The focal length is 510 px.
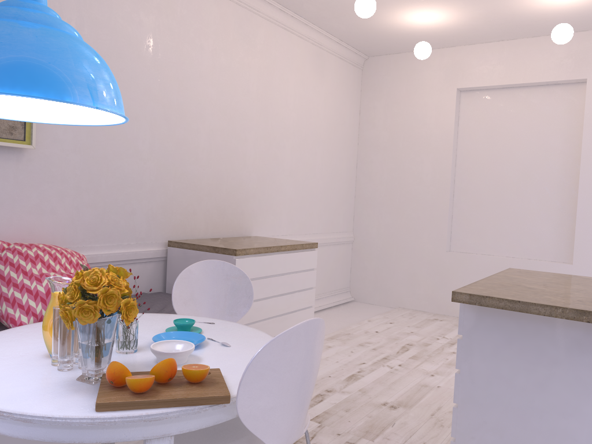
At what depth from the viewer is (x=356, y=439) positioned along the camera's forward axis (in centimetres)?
259

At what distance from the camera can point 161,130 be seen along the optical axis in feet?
12.1

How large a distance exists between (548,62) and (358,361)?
3.51 meters

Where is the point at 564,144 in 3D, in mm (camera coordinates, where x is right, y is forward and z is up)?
(2673, 5103, 774)

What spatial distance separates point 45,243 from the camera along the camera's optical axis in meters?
3.01

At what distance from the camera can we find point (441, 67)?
5.64 metres

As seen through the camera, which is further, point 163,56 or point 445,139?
point 445,139

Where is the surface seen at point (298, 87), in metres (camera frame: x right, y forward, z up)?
(0.02, 5.07, 1.33)

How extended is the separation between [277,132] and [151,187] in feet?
5.24

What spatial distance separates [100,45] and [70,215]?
1.09 m

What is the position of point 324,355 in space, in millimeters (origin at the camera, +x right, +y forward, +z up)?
(217, 3965, -1030)

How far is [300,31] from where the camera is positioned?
5.02 metres

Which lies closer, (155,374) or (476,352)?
(155,374)

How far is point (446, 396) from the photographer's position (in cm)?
323

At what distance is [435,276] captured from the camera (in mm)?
5704

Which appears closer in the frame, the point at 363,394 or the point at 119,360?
the point at 119,360

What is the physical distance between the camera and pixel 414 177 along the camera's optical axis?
5821mm

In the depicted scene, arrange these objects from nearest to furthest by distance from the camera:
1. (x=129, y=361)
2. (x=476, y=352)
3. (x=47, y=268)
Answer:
(x=129, y=361)
(x=476, y=352)
(x=47, y=268)

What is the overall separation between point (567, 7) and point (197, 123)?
10.7ft

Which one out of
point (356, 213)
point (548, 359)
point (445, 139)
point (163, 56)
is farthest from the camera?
point (356, 213)

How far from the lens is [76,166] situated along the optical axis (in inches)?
124

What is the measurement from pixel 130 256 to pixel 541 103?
4263mm

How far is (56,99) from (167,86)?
2526mm
